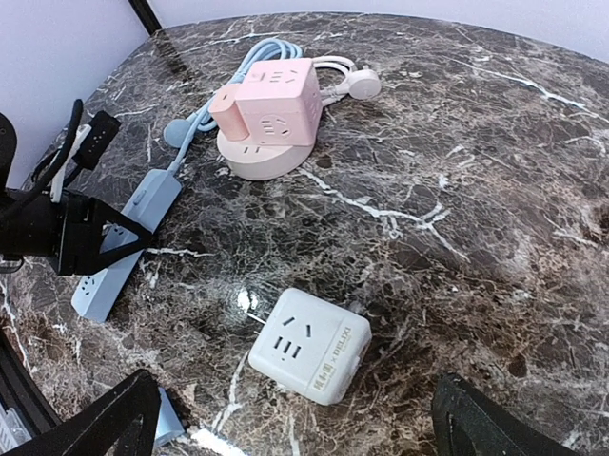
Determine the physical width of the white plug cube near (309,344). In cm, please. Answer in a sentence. The width across the white plug cube near (309,344) works out to 6.0 cm.
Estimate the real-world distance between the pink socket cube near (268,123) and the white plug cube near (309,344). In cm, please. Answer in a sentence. The distance from the pink socket cube near (268,123) to the white plug cube near (309,344) is 18.7 cm.
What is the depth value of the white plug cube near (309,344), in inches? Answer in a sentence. The white plug cube near (309,344) has a depth from the camera of 7.0 in.
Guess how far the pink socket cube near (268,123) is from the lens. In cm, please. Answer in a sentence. The pink socket cube near (268,123) appears at a camera distance of 27.4 cm.
